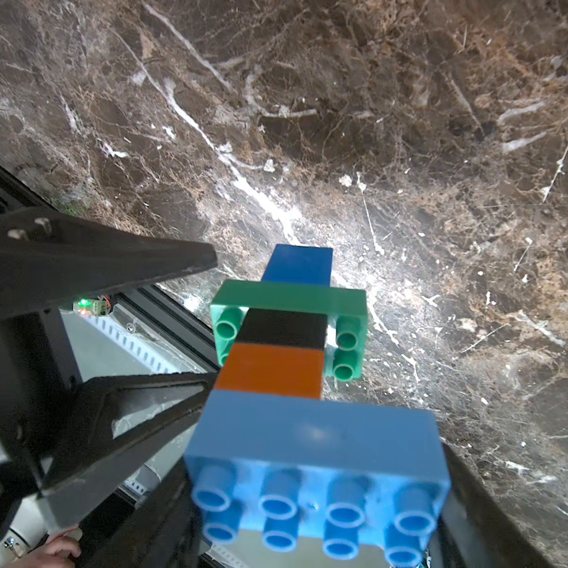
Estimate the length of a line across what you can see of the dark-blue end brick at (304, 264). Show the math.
Actual size ≈ 3.1 cm
Endpoints: (268, 262), (331, 267)
Size in pixels = √((331 - 268)² + (267 - 262)²) = 63 px
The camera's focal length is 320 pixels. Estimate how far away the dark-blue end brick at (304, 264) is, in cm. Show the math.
Depth = focal length × actual size / size in pixels = 320 × 3.1 / 63 = 15.7 cm
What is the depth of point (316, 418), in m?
0.09
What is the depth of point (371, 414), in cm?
8.8
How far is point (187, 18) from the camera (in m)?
0.23
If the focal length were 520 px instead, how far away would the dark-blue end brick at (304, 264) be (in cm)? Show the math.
Depth = focal length × actual size / size in pixels = 520 × 3.1 / 63 = 25.6 cm
